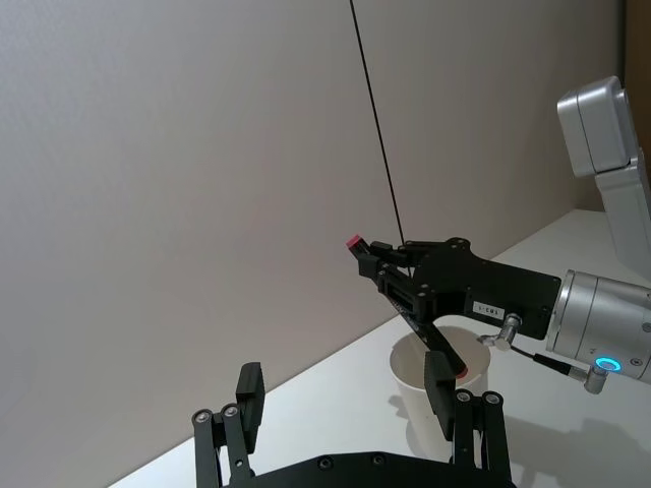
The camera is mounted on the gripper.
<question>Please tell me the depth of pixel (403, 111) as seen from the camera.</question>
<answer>roughly 55.8 cm</answer>
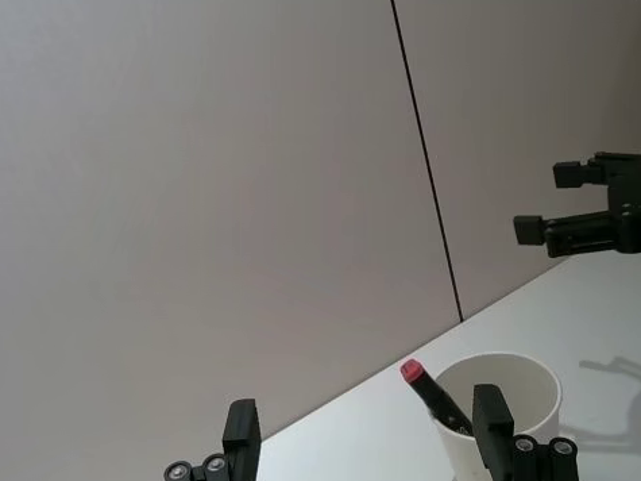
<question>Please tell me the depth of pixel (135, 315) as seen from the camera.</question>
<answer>roughly 47.0 cm</answer>
